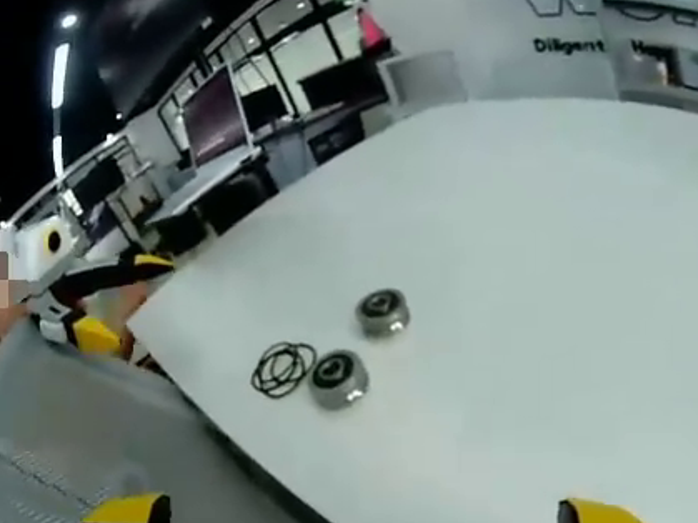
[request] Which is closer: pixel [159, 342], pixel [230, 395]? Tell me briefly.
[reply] Pixel [230, 395] is the nearer one.
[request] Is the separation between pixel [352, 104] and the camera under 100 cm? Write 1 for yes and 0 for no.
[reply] 0
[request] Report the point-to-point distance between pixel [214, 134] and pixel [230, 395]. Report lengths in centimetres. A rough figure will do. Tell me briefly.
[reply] About 77 cm, straight-line.
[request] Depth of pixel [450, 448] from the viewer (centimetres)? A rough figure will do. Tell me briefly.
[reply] 17 cm from the camera.
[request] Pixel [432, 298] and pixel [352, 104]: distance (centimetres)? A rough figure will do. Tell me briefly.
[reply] Approximately 244 cm.
